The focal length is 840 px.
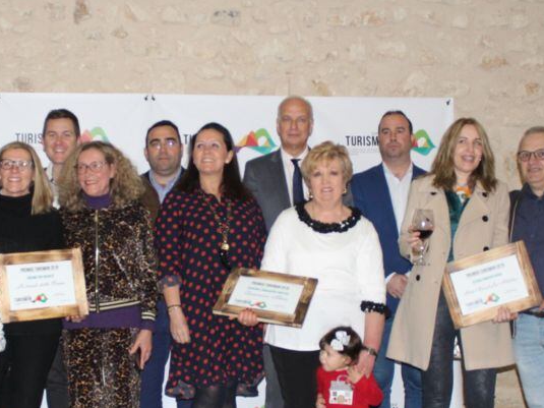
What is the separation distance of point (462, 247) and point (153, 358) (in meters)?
1.49

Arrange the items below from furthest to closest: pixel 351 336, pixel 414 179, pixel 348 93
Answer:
1. pixel 348 93
2. pixel 414 179
3. pixel 351 336

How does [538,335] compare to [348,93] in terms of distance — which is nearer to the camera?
[538,335]

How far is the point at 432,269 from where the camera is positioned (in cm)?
366

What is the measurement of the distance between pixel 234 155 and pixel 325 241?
0.59 meters

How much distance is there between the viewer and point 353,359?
11.0ft

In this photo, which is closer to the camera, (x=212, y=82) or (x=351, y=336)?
(x=351, y=336)

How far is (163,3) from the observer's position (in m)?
4.91

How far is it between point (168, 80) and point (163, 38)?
0.83ft

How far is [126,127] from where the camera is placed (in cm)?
473

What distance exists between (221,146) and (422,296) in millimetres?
1085

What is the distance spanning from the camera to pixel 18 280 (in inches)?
129

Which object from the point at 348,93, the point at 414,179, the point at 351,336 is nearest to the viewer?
the point at 351,336

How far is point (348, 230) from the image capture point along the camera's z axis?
355cm

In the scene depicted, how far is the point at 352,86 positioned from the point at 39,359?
2628 millimetres

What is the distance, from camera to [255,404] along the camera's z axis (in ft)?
15.4

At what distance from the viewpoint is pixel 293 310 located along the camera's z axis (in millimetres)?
3391

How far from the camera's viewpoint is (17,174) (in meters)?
3.44

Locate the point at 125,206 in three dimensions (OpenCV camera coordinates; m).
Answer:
(-0.63, 0.01, 3.55)

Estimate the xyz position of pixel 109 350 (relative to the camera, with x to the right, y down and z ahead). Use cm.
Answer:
(-69, 62, 348)

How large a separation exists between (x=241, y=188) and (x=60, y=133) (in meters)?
1.02

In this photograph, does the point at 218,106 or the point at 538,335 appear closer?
the point at 538,335

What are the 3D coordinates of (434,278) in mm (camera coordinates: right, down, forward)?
(691, 319, 3652)
